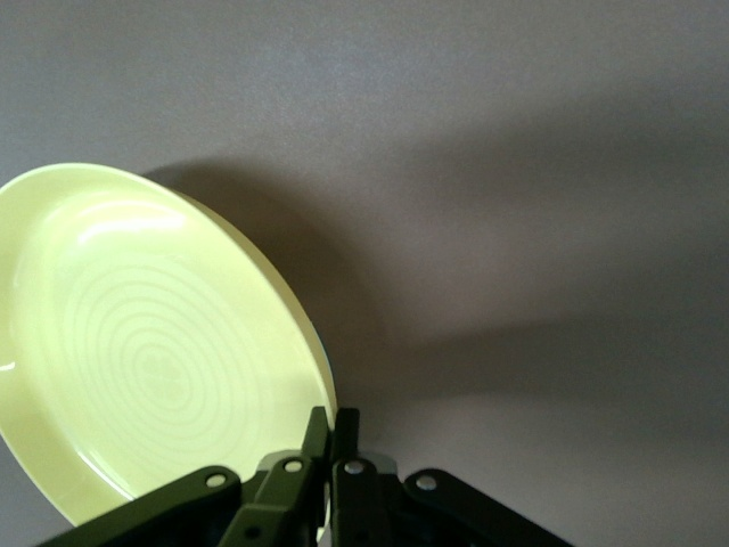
Work out how far pixel 271,358 is from the camera's viewpoint.
[A] 309 mm
[B] 180 mm
[B]
Which is farther away in this picture, pixel 3,169 or pixel 448,26?
[A] pixel 448,26
[B] pixel 3,169
[B]
Estimate how far from the lens pixel 705,59 is.
[A] 507 mm
[B] 75 mm
[C] 142 mm
[D] 268 mm
[C]
Work out how far pixel 398,278 is from the camera's viewpoint.
[A] 64 mm
[B] 109 mm
[C] 188 mm
[C]
Range to pixel 288,226?
[A] 802 mm
[B] 189 mm
[C] 390 mm
[D] 92 mm
[B]
